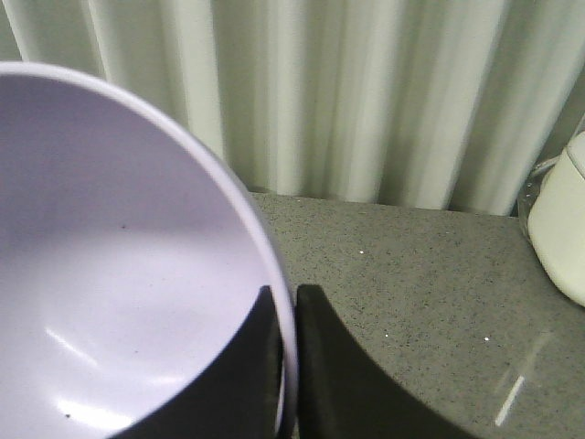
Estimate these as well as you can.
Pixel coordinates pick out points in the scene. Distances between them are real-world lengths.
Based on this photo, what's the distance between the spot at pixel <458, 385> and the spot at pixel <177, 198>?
My estimate is 483 millimeters.
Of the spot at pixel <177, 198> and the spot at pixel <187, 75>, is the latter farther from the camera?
yes
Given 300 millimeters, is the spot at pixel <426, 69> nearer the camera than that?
no
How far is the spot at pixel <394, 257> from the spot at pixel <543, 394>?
248 millimeters
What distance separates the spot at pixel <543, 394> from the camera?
Roughly 513 millimeters.
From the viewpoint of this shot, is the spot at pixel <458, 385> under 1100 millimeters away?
yes
